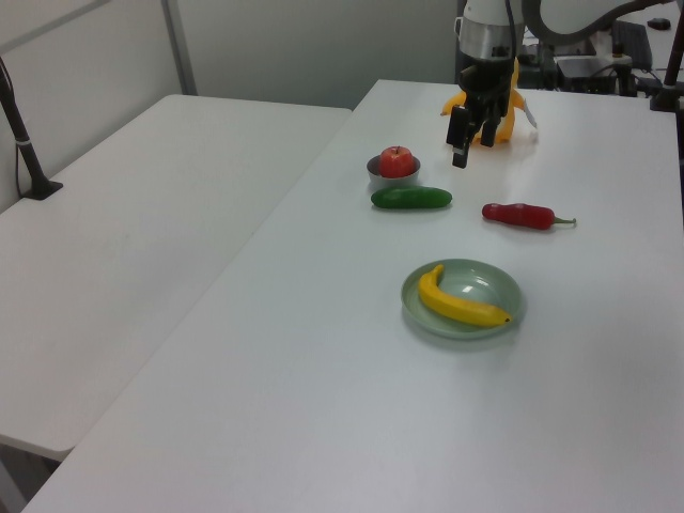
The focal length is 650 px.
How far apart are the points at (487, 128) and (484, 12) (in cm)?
22.2
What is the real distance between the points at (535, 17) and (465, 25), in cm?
14.2
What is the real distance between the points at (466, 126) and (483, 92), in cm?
5.4
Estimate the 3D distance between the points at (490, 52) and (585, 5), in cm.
16.4
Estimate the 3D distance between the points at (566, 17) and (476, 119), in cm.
23.1
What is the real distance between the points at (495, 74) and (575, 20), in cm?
16.9
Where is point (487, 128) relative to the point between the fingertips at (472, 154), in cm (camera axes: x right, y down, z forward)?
2.7, -4.4, 1.1
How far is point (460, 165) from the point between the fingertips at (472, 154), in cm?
5.6
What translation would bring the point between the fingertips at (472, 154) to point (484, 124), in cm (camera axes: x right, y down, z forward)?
2.1, -5.1, 1.1
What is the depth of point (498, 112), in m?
1.02
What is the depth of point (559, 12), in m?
0.77
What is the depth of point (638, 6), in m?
0.77
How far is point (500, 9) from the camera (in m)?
0.88
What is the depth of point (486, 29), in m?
0.89
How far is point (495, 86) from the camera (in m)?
0.94
